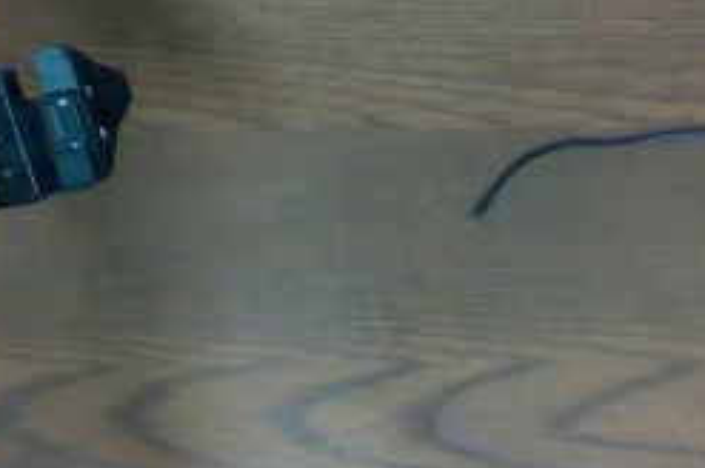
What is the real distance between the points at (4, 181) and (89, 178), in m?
0.039
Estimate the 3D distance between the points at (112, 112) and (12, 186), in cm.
7.4
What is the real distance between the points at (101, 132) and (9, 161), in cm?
5.7
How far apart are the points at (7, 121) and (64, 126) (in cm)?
2.7
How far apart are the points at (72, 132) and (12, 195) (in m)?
0.040
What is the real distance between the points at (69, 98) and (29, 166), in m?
0.036
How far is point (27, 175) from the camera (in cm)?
59.7
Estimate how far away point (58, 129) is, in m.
0.607
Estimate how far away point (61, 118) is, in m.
0.604
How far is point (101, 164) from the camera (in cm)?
61.4
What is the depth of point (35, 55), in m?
0.606
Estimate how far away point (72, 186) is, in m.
0.615
